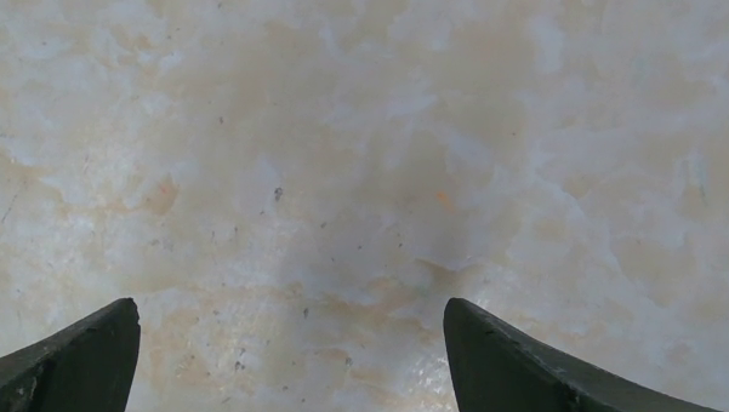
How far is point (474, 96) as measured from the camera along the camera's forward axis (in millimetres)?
241

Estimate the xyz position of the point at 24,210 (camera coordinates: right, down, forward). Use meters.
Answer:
(-0.172, 0.002, 0.247)

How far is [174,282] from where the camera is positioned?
242mm

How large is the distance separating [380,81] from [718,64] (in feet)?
0.459

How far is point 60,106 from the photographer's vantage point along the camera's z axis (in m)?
0.249

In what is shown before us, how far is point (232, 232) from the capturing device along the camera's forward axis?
242mm

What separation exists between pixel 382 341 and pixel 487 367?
0.124m

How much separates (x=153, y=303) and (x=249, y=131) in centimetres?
9.5

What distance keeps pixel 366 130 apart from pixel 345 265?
6.2 centimetres

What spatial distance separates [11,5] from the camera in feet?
0.827

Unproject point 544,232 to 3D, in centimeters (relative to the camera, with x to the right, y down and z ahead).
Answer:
(7.7, 1.2, 23.7)

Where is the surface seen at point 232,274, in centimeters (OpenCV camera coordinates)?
(-6.3, 3.2, 24.1)

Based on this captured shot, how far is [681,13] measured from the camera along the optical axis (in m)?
0.239

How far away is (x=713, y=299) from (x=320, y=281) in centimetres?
16.6

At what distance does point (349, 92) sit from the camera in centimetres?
24.3

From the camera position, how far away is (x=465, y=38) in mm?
242

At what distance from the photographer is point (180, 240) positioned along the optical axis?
243mm

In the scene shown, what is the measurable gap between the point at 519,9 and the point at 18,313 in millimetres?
279
